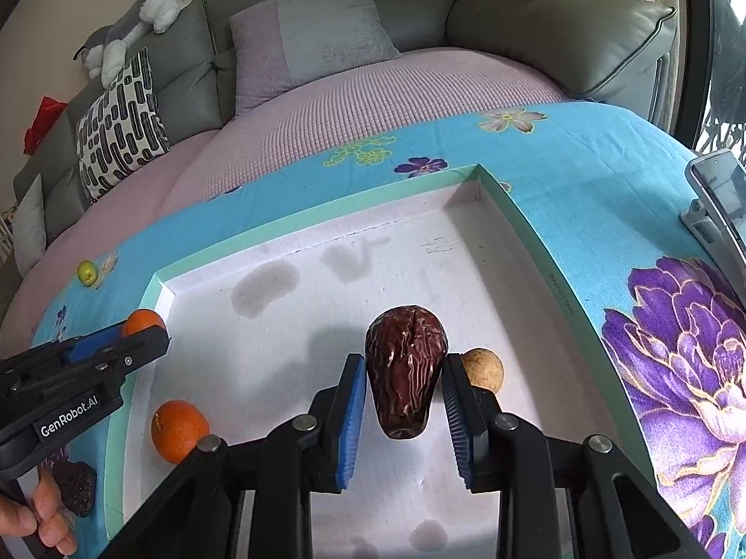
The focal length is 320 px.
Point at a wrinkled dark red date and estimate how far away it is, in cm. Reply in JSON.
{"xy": [406, 371], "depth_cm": 11.0}
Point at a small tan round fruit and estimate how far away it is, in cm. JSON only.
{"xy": [485, 368], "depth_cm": 12.4}
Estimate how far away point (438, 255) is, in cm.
20.3
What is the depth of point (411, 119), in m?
0.373
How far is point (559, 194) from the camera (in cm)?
21.5
